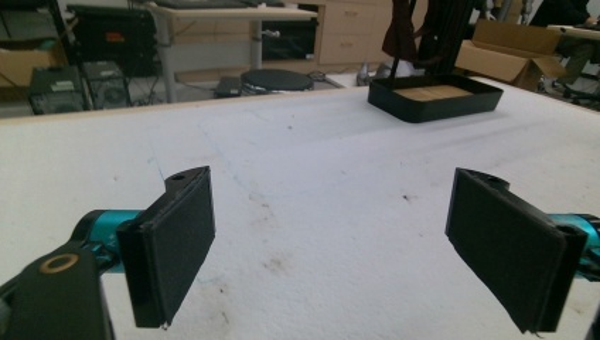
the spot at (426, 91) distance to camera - 490 millimeters.
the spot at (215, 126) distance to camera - 337 millimeters.
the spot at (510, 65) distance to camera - 1741 millimeters.
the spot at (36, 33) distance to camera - 2184 millimeters.
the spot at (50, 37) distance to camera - 2133 millimeters.
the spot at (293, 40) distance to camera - 2791 millimeters.
